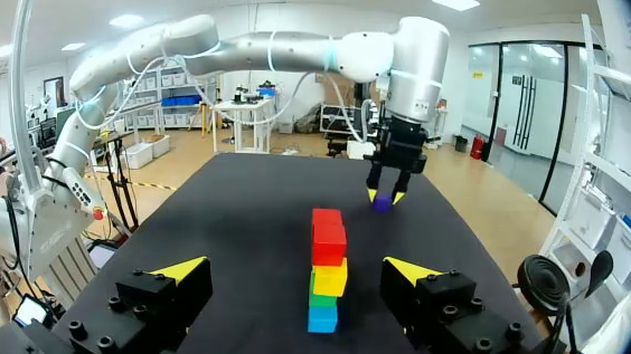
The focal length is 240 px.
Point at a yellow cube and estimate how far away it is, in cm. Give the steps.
Position in the image: (331, 278)
Edges: (314, 277), (346, 277)
Apparent size = 346 - 314 = 32 px
True size ≈ 3.0 cm
Depth = focal length × true size / apparent size = 240 × 3.0 / 32 = 22.5 cm
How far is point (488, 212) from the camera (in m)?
1.88
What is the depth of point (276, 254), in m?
0.35
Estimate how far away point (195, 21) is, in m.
0.31
